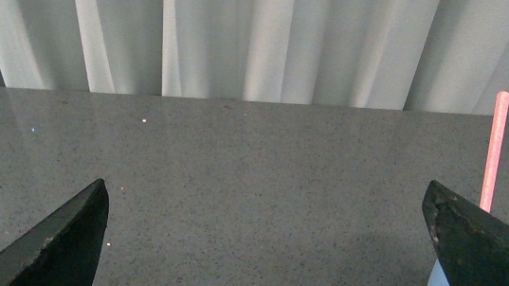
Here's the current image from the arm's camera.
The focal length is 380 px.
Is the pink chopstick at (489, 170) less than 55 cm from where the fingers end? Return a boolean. true
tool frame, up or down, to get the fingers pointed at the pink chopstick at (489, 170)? down
